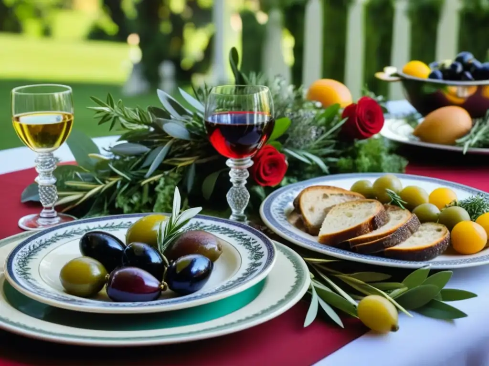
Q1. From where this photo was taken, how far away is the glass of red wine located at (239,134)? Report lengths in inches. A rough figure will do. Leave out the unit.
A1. 41

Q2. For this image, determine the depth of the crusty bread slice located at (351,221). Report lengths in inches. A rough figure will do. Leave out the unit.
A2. 39

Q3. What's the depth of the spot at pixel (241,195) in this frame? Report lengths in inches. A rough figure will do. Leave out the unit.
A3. 42

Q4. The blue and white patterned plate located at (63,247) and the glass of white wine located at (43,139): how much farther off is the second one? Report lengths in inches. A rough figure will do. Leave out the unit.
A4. 6

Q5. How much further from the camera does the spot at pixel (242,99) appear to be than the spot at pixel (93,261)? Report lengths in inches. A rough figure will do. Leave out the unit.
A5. 7

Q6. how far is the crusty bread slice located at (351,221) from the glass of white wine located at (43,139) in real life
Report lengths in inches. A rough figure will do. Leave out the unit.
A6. 13

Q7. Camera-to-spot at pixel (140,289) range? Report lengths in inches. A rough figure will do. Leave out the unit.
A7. 32

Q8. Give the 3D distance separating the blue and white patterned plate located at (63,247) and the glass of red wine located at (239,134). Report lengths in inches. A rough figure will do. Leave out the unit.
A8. 9

